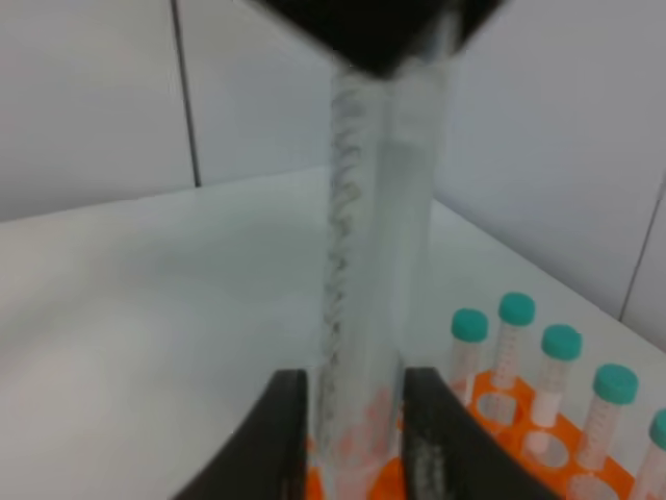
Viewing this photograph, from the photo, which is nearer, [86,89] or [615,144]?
[615,144]

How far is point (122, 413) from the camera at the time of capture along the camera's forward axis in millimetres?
463

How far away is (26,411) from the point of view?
18.03 inches

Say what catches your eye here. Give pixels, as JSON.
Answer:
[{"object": "test tube", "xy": [365, 260]}, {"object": "printed graduation scale", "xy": [342, 207]}]

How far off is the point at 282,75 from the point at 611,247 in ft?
1.39

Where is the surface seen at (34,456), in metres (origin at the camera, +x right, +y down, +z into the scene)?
(-0.199, 0.136, 0.424)

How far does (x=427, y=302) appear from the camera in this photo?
0.60 m

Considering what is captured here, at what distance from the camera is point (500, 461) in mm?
90

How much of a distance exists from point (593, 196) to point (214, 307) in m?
0.37

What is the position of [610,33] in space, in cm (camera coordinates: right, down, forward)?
(23.7, -18.7, 55.1)

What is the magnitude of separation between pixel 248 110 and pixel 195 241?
7.61 inches

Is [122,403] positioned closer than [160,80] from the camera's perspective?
Yes

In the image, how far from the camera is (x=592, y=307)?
2.007ft

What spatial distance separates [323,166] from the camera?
86.3 centimetres

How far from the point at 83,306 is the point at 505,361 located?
37.0cm

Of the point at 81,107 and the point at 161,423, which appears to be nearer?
the point at 161,423

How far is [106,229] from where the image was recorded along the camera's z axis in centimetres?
68.6

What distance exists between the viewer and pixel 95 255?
64.2 centimetres
